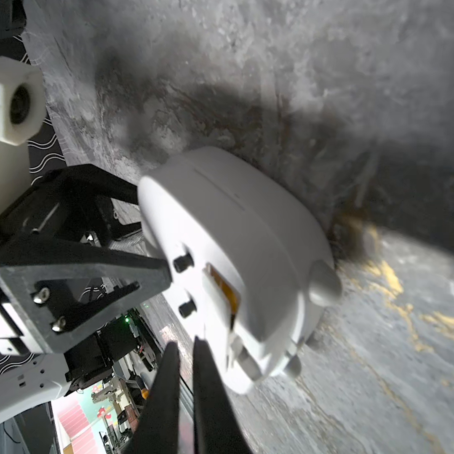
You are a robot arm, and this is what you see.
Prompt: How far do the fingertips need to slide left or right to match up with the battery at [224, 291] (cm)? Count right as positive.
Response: 1.2

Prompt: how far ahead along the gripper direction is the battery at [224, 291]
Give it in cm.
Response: 1.3

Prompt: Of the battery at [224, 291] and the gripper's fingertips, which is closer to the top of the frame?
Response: the battery at [224, 291]

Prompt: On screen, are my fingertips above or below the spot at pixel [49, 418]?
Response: above

